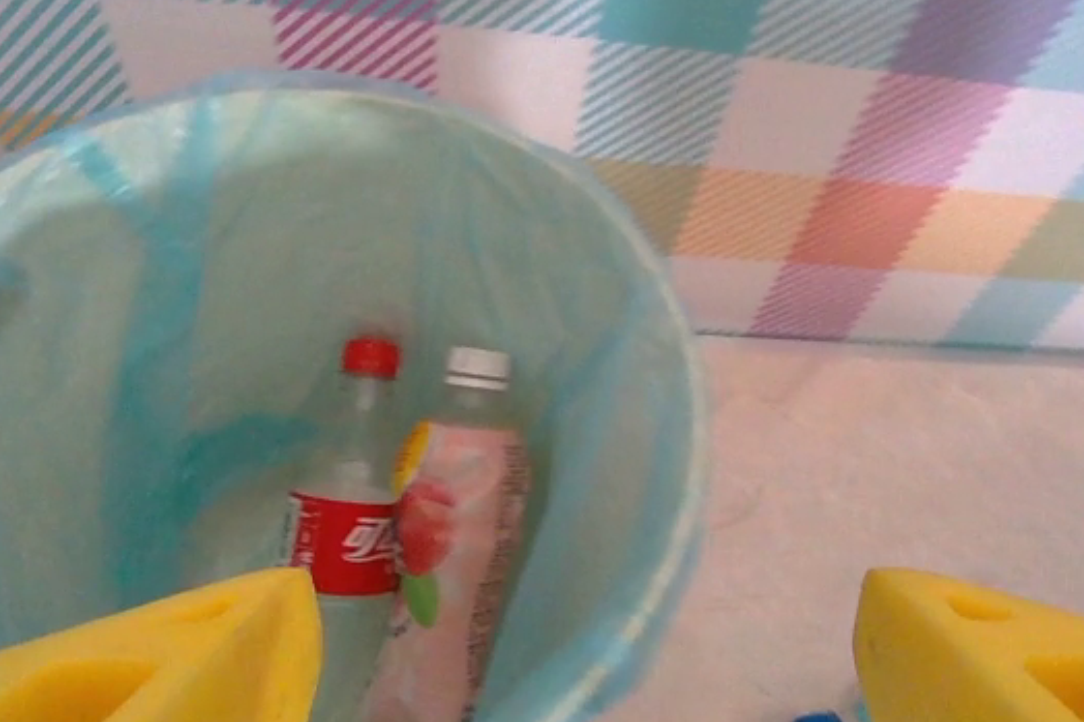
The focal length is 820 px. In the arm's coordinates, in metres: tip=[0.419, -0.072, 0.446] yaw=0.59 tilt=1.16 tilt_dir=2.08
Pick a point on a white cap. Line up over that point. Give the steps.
White cap: pixel (478, 367)
Where the gripper would land: below the image
Offset right in the image: about -0.011 m
Offset up in the image: about 0.200 m
Image right, in the arm's axes = (cos(yaw), sin(yaw)) = (cos(0.59), sin(0.59)) = (0.831, 0.556)
Image up, in the arm's axes = (-sin(yaw), cos(yaw)) = (-0.556, 0.831)
Move = offset right * image right + offset up * image up = -0.011 * (0.831, 0.556) + 0.200 * (-0.556, 0.831) = (-0.120, 0.160) m
Goal = tip + move = (0.419, -0.072) + (-0.120, 0.160) = (0.299, 0.088) m
Length of the move = sqrt((-0.120)^2 + 0.160^2) = 0.200 m
Lined up to begin with (within 0.02 m)? 0.200 >= 0.02, so no
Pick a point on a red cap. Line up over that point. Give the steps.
Red cap: pixel (371, 358)
Where the gripper would land: below the image
Offset right in the image: about -0.066 m
Offset up in the image: about 0.220 m
Image right, in the arm's axes = (cos(yaw), sin(yaw)) = (cos(0.59), sin(0.59)) = (0.831, 0.556)
Image up, in the arm's axes = (-sin(yaw), cos(yaw)) = (-0.556, 0.831)
Move = offset right * image right + offset up * image up = -0.066 * (0.831, 0.556) + 0.220 * (-0.556, 0.831) = (-0.177, 0.146) m
Goal = tip + move = (0.419, -0.072) + (-0.177, 0.146) = (0.242, 0.074) m
Length of the move = sqrt((-0.177)^2 + 0.146^2) = 0.229 m
Lined up to begin with (within 0.02 m)? 0.229 >= 0.02, so no
